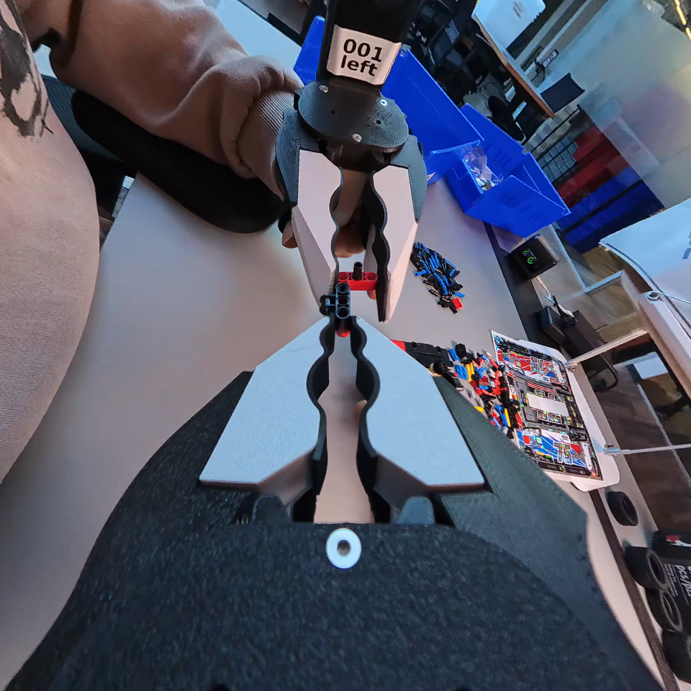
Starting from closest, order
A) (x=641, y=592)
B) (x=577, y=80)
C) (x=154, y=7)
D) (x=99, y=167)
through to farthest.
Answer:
1. (x=154, y=7)
2. (x=99, y=167)
3. (x=641, y=592)
4. (x=577, y=80)

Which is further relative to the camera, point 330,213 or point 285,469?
point 330,213

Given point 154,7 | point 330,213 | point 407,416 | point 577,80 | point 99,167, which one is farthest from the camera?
point 577,80

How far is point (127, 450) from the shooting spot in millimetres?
167

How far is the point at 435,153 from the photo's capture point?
360mm

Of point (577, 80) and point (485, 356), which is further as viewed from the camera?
point (577, 80)

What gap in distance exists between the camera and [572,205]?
4.168 m

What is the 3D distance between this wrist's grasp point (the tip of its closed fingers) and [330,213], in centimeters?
6.1

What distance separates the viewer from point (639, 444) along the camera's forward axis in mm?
2294

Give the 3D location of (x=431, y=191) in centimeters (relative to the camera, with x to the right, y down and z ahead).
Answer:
(16.8, -30.1, 56.6)

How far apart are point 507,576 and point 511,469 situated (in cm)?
2.5

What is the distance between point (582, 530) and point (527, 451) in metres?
0.092

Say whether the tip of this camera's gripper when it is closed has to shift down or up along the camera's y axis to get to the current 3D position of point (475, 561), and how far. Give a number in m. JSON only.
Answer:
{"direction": "down", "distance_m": 0.050}

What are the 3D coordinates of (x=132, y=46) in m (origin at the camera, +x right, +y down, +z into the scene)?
(-0.161, -0.226, 0.220)

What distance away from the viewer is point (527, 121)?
10.156 ft

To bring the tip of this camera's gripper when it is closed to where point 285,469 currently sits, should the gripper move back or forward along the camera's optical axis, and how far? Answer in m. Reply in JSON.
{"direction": "back", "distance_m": 0.086}

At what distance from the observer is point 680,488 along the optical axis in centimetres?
238.2

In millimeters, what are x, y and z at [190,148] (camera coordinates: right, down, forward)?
(-140, -178, 261)

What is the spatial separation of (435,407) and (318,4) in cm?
289.0

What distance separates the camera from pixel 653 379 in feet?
10.023

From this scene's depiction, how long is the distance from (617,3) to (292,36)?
4.979 meters

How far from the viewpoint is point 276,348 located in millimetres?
245

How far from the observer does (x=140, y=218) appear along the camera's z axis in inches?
9.14

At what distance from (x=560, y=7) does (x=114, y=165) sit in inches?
287.01

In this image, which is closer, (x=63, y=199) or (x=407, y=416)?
(x=407, y=416)

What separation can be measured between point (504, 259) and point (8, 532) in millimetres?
741

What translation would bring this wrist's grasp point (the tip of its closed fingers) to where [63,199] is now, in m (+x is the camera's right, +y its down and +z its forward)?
(-0.167, -0.072, 0.019)
